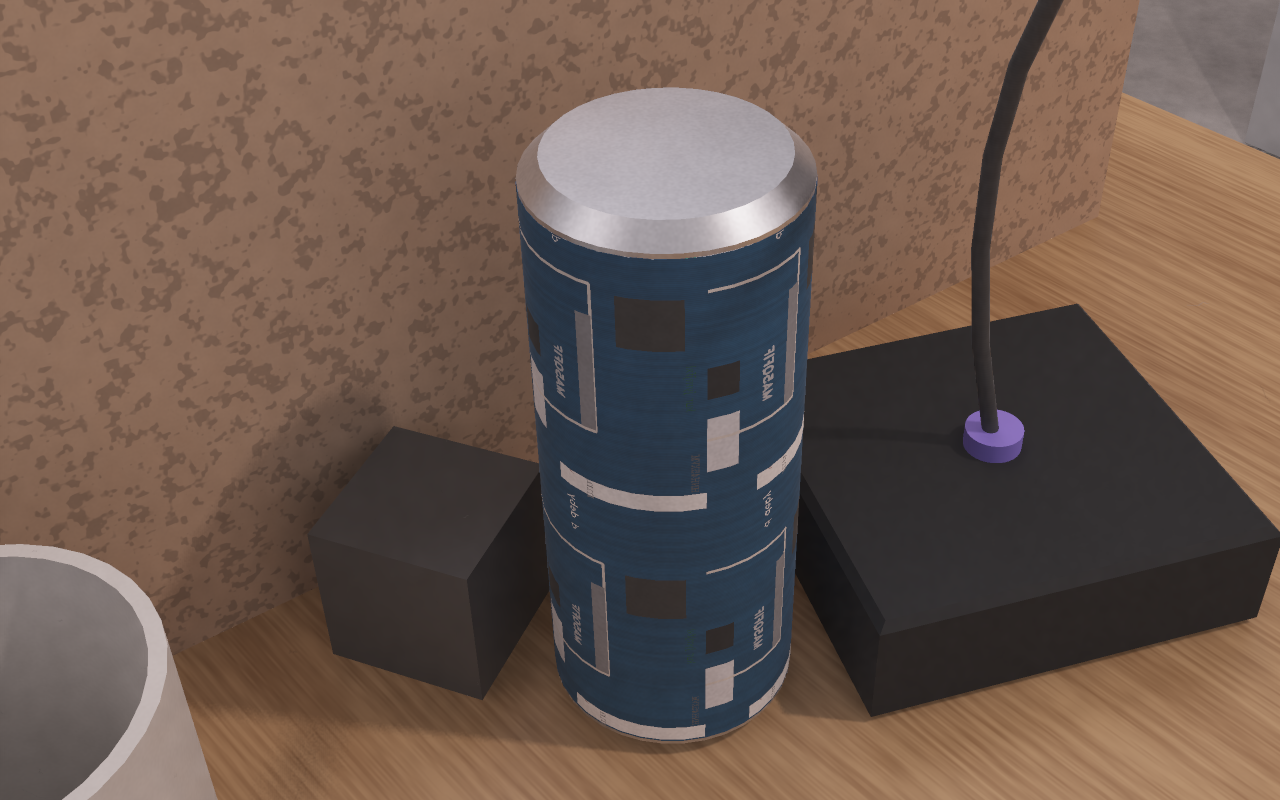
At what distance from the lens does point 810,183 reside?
27.2cm

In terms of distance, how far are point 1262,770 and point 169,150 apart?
0.841 feet

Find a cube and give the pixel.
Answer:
[433, 560]

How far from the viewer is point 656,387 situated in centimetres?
27.5

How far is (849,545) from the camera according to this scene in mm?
346

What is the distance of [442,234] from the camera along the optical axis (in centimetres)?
34.7

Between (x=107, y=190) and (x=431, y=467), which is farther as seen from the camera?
(x=431, y=467)

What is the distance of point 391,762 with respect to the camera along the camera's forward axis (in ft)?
1.116

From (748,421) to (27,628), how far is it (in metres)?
0.134

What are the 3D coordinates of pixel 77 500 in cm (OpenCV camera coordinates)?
(-11.7, 2.1, 32.7)

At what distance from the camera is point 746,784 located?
0.334 meters

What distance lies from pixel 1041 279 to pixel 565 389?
233mm

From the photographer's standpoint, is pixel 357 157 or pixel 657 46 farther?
pixel 657 46

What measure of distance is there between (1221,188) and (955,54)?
0.465 ft

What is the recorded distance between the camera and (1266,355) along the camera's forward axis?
1.452 feet

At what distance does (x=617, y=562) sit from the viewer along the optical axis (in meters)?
0.306

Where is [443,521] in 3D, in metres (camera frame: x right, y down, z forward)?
(-0.043, 0.026, 0.342)

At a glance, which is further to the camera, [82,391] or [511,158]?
[511,158]
